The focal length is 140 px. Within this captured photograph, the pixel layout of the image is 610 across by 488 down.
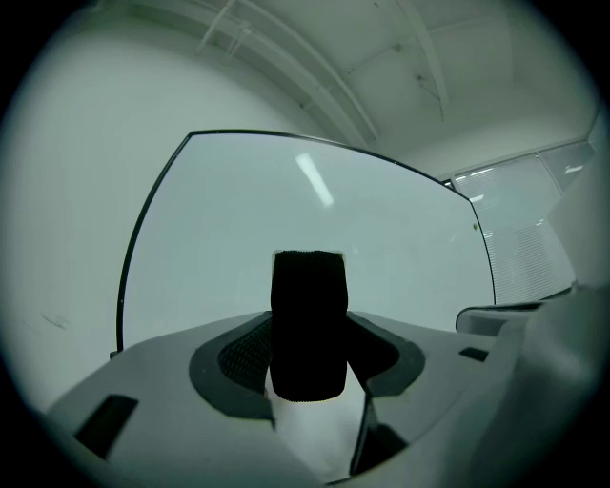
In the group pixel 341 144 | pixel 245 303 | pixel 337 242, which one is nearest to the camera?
pixel 245 303

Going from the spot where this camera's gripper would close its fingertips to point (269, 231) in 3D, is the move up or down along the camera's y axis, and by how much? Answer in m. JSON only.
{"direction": "up", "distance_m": 0.072}

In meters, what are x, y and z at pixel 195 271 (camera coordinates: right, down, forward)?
(-0.172, 0.045, 0.190)

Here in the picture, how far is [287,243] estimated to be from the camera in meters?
0.23

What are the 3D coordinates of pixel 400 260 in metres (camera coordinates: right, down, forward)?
(0.196, 0.038, 0.267)

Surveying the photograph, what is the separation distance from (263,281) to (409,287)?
28.0 cm

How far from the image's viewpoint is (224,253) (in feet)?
0.69

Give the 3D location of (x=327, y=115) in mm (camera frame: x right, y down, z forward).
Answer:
(292, -1766, 1611)

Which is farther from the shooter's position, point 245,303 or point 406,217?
point 406,217

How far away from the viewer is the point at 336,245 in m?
0.25

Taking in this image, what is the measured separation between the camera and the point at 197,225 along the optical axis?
0.699 ft

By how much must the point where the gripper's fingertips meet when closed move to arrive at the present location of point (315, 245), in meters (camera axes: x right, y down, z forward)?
(0.008, -0.048, 0.133)

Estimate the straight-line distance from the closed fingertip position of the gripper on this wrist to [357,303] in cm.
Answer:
14.6

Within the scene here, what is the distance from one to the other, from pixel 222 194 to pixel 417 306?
1.465 ft

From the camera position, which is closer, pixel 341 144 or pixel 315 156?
pixel 315 156

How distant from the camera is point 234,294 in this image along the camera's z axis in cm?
19.3

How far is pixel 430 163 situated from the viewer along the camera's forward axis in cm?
134.4

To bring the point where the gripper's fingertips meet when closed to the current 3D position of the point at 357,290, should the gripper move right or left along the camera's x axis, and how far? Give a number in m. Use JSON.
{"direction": "right", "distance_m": 0.080}

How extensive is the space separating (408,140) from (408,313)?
2.41 metres

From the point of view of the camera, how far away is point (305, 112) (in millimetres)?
1555

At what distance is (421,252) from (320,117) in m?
2.27

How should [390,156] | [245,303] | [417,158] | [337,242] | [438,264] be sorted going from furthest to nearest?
[390,156] > [417,158] > [438,264] > [337,242] > [245,303]

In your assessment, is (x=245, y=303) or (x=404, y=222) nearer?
(x=245, y=303)

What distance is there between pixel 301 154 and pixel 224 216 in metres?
0.22

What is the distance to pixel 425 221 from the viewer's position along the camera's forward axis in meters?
0.32

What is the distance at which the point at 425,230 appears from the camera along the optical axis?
31.2cm

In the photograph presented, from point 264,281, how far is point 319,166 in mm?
271
